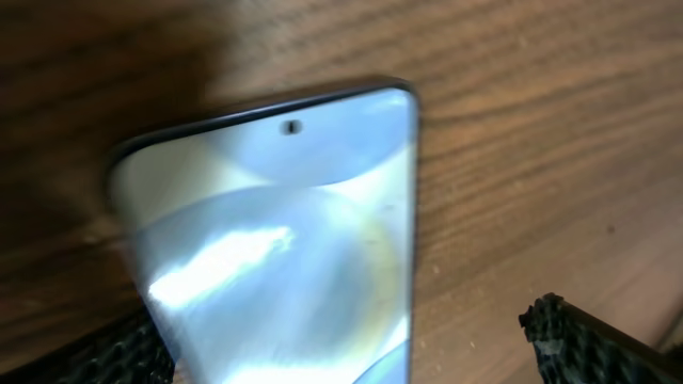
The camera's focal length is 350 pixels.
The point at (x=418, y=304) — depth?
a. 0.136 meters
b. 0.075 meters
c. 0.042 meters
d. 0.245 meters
a
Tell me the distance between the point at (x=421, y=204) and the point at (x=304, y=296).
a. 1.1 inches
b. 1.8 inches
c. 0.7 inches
b
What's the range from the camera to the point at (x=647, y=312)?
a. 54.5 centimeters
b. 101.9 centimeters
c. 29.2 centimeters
c
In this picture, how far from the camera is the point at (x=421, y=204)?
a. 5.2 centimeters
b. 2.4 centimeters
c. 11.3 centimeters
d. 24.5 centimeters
c
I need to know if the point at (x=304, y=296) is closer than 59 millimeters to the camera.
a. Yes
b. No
b
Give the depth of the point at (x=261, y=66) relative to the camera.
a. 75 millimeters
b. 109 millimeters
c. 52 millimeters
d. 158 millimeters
a
